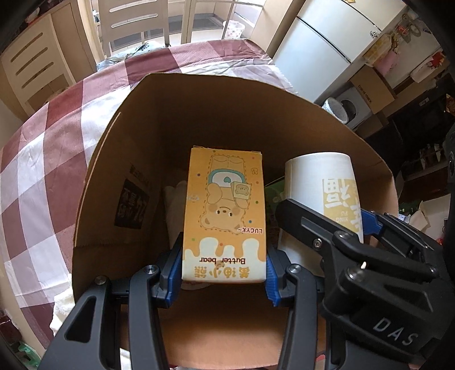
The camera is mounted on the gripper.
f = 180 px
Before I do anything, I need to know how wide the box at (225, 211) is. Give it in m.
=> 0.044
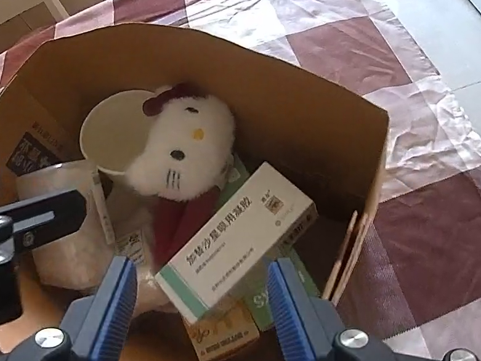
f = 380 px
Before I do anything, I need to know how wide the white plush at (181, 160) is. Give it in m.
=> 0.050
